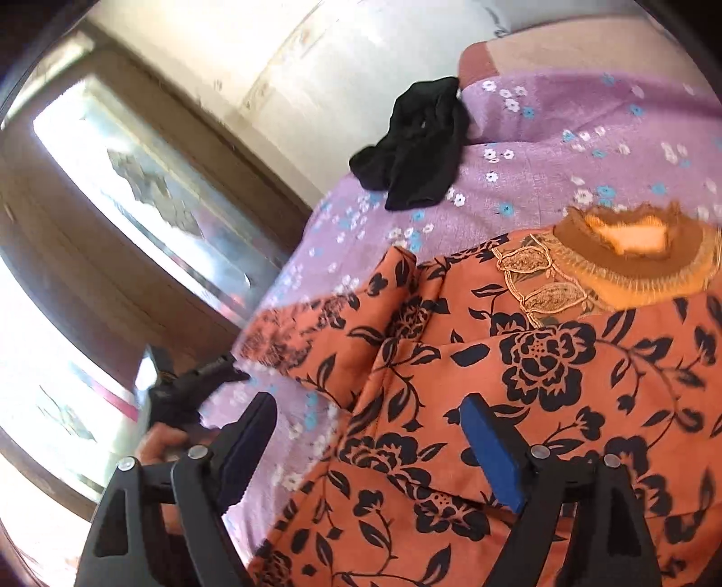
depth check: point (503, 368) vs the crumpled black garment at (415, 145), which is farther The crumpled black garment at (415, 145), by depth.
how far is it point (146, 275) to the crumpled black garment at (415, 145) approx 88.3 centimetres
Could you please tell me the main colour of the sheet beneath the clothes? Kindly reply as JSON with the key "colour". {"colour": "purple"}
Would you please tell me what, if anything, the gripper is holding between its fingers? Nothing between its fingers
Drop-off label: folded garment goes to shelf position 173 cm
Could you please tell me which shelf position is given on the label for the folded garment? The label gives the shelf position as 173 cm.
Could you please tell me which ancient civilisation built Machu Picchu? Machu Picchu was built by the Inca civilisation.
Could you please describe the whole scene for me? A garment with a floral pattern and a decorated neckline is spread out on a flower-printed sheet, with a crumpled dark cloth lying further back. Two gripper fingers reach in from the bottom of the view, and there are bright window panes on the left. A hand holding a dark device is also visible on the left.
Is it point (469, 386) or point (293, 209) that's farther from the camera? Point (293, 209) is further away.
